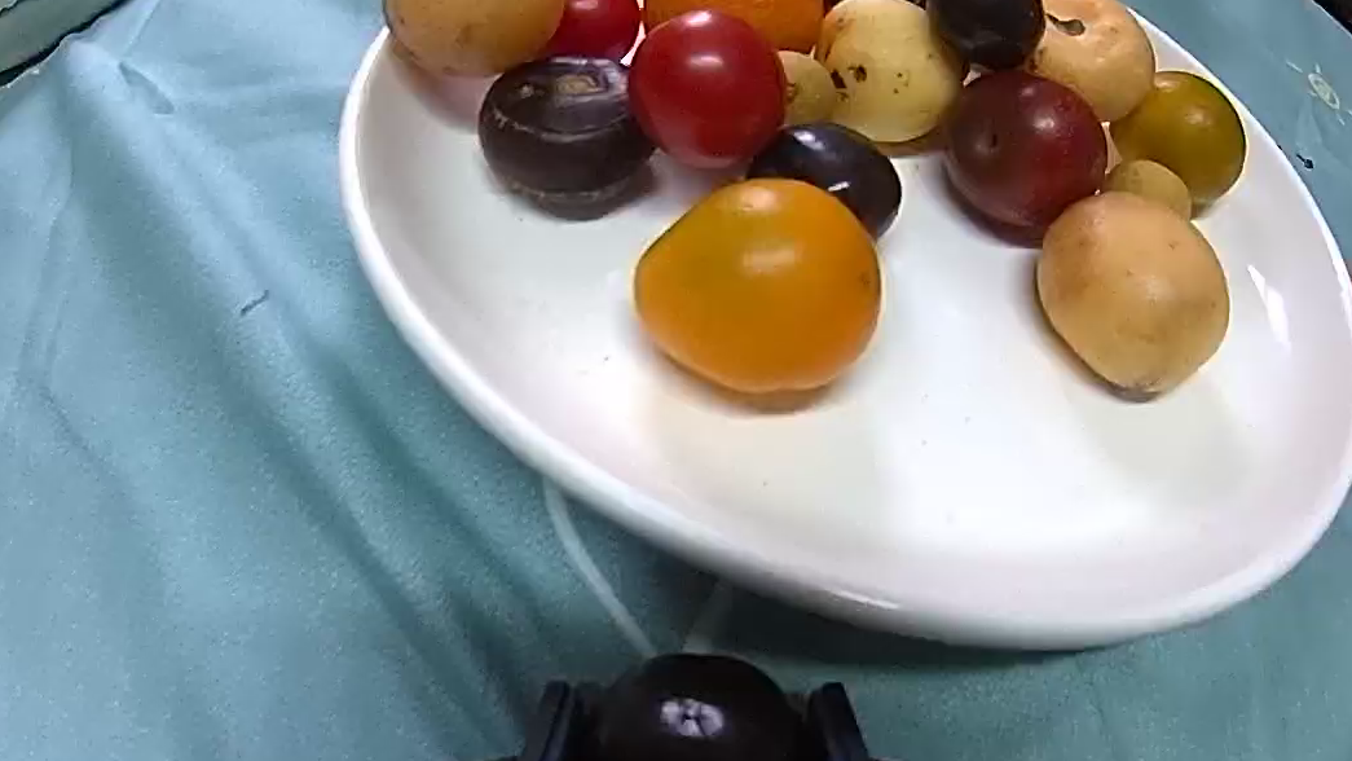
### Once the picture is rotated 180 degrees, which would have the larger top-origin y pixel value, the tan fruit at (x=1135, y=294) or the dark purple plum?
the tan fruit

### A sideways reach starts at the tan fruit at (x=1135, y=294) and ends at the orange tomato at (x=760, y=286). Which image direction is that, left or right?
left

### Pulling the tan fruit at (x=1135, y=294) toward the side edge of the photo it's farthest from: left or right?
left

